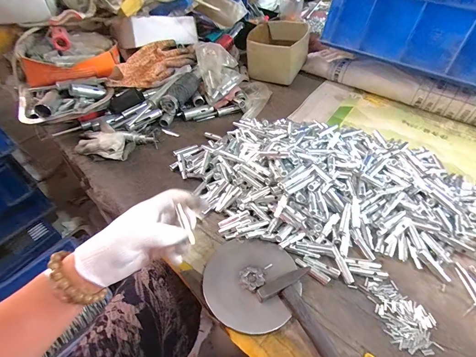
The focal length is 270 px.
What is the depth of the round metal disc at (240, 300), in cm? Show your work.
Endpoints: (204, 268), (297, 268)
Actual size ≈ 12.4 cm
Apparent size = 297 - 204 = 93 px
Depth = focal length · actual size / apparent size = 270 · 12.4 / 93 = 36.0 cm
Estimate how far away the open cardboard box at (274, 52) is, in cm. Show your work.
Endpoints: (280, 20), (280, 85)
Actual size ≈ 17.8 cm
Apparent size = 85 - 20 = 65 px
Depth = focal length · actual size / apparent size = 270 · 17.8 / 65 = 73.9 cm
